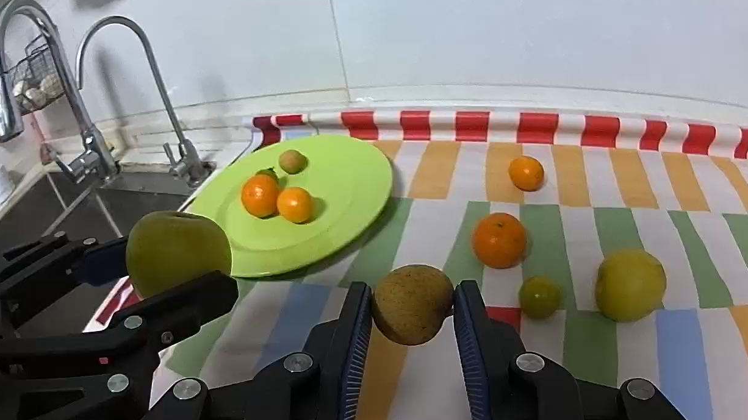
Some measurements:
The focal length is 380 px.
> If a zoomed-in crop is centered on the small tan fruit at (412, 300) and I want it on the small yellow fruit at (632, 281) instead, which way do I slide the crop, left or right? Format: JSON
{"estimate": "right"}
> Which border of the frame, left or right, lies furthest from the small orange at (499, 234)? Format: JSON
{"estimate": "left"}
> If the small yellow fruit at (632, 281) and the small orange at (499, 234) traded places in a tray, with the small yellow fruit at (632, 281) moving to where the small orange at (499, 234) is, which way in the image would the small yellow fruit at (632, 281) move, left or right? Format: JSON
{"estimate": "left"}
